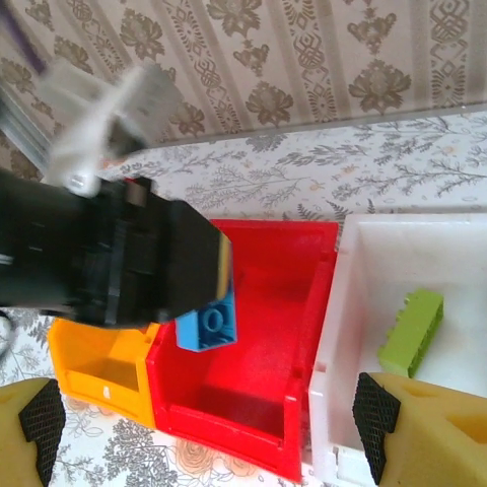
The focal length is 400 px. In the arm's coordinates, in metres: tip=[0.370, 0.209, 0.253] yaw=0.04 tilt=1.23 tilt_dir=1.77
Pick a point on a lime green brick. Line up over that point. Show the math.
Lime green brick: at (411, 332)
Where the gripper would land: below the picture
Error right in the picture ≈ 0.067 m
Error up in the picture ≈ 0.105 m
Picture right, in the arm's axes = (cos(yaw), sin(yaw)) = (cos(0.04), sin(0.04)) = (0.999, 0.040)
Picture up, in the arm's axes = (-sin(yaw), cos(yaw)) = (-0.040, 0.999)
Move = error right * picture right + error up * picture up = 0.067 * (0.999, 0.040) + 0.105 * (-0.040, 0.999) = (0.063, 0.108) m
Target = tip + move = (0.370, 0.209) + (0.063, 0.108) = (0.433, 0.317) m
Length of the move = sqrt(0.063^2 + 0.108^2) = 0.125 m
Lined up before the move (within 0.02 m)? 0.125 >= 0.02, so no
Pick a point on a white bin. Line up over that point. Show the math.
White bin: at (486, 253)
Where the gripper would land: below the picture
Error right in the picture ≈ 0.132 m
Error up in the picture ≈ 0.144 m
Picture right, in the arm's axes = (cos(yaw), sin(yaw)) = (cos(0.04), sin(0.04)) = (0.999, 0.040)
Picture up, in the arm's axes = (-sin(yaw), cos(yaw)) = (-0.040, 0.999)
Move = error right * picture right + error up * picture up = 0.132 * (0.999, 0.040) + 0.144 * (-0.040, 0.999) = (0.126, 0.149) m
Target = tip + move = (0.370, 0.209) + (0.126, 0.149) = (0.496, 0.358) m
Length of the move = sqrt(0.126^2 + 0.149^2) = 0.195 m
Lined up before the move (within 0.02 m)? 0.195 >= 0.02, so no
